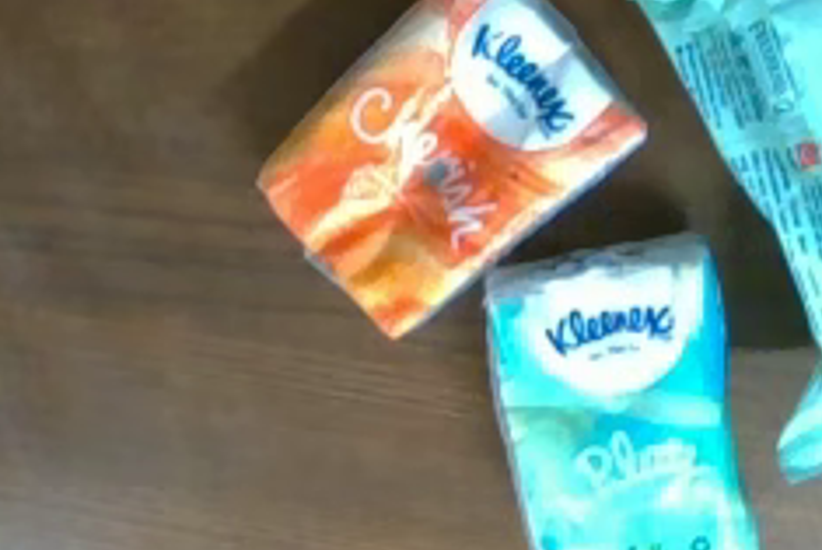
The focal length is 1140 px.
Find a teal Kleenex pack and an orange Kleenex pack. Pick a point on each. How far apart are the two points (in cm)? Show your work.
Teal Kleenex pack: at (606, 320), depth ≈ 25.1 cm
Orange Kleenex pack: at (473, 120), depth ≈ 25.1 cm
Gap in the image plane ≈ 5.3 cm
Depth gap = 25.1 − 25.1 = 0.0 cm
Distance = √(gap in the image plane² + depth gap²) = √(5.3² + 0.0²) = 5.3 cm
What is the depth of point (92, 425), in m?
0.298
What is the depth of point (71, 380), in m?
0.296
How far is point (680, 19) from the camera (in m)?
0.230
